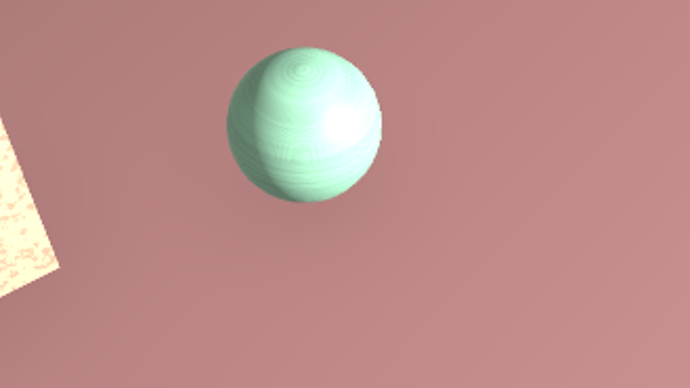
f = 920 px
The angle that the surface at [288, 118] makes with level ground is 39°.
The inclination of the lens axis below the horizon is 52°.
